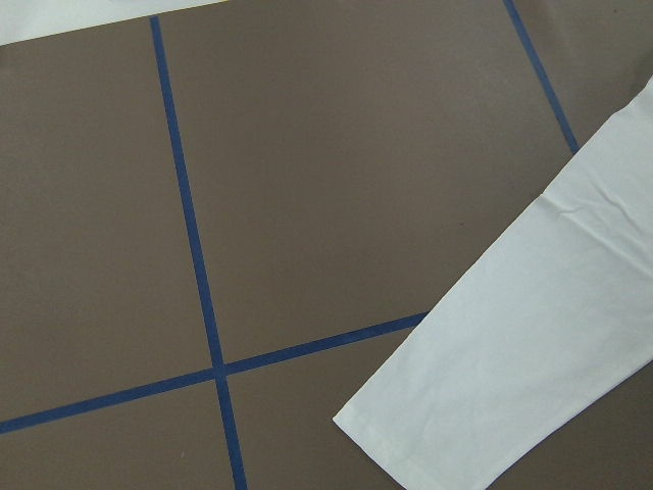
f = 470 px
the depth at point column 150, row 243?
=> 45.8 cm.
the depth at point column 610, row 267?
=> 45.9 cm.
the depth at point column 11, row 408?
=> 41.2 cm.
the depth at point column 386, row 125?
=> 50.0 cm.
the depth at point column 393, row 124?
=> 50.0 cm.
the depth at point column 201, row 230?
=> 46.3 cm.
